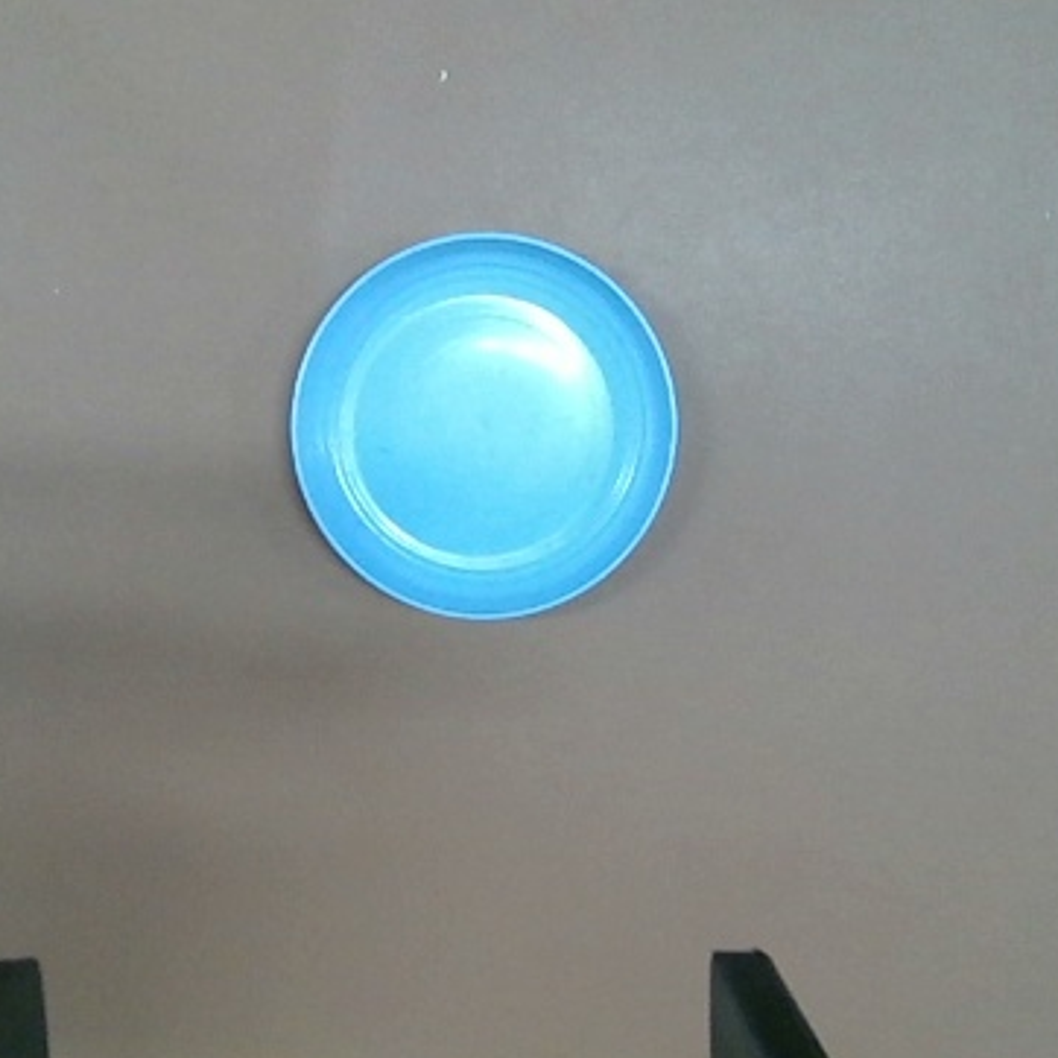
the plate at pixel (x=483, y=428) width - 7.8 inches.
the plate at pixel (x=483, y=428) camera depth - 23.5 inches.
